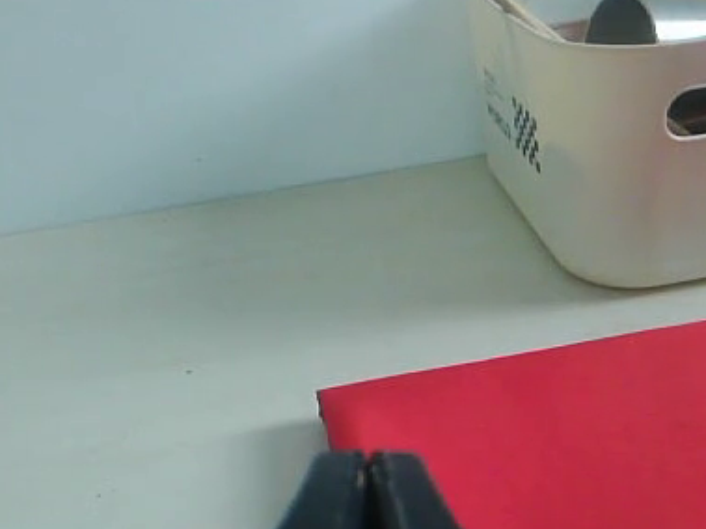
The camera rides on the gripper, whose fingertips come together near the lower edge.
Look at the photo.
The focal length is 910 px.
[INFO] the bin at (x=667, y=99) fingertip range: 38.2 cm
